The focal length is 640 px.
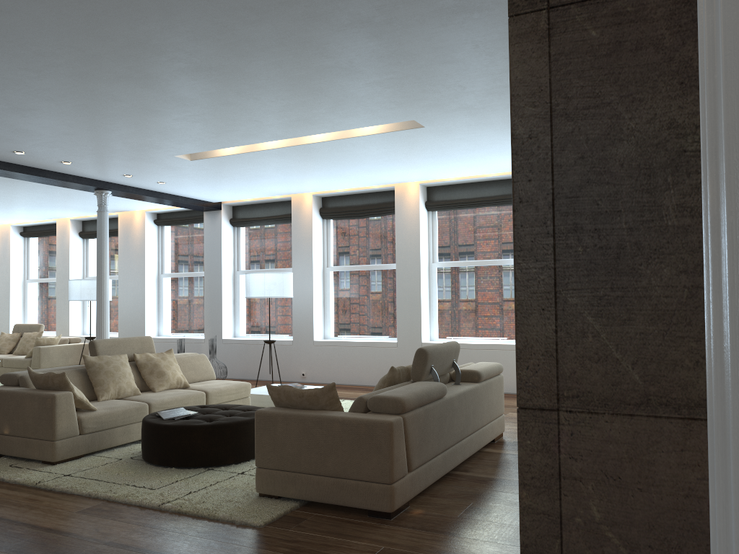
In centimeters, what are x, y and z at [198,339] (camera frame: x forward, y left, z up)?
(1120, 300, -109)

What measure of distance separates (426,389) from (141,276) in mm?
8808

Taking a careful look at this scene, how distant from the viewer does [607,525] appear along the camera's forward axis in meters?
1.52

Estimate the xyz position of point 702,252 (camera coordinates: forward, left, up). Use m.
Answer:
(1.44, -0.75, 0.06)

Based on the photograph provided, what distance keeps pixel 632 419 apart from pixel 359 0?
2.92m

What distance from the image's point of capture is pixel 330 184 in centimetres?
932

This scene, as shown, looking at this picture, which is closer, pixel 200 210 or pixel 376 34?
pixel 376 34

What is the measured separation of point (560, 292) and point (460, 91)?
13.1 ft

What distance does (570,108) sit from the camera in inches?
62.3

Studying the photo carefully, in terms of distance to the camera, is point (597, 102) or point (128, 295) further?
point (128, 295)

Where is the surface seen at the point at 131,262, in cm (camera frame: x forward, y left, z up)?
(1196, 445, 26)

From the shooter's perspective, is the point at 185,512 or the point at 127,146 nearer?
the point at 185,512

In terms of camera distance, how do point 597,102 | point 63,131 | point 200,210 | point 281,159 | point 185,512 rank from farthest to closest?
point 200,210 → point 281,159 → point 63,131 → point 185,512 → point 597,102

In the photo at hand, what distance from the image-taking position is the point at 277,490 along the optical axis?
4.12 m

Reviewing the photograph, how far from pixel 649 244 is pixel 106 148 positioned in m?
6.64

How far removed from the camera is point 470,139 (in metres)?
6.81

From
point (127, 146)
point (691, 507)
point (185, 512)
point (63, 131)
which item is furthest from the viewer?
point (127, 146)

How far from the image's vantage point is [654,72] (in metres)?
1.50

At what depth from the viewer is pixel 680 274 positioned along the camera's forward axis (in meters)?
1.46

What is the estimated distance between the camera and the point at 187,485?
4486 millimetres

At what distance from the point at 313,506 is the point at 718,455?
13.0 ft

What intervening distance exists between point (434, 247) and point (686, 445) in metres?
8.24

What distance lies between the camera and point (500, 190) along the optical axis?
360 inches
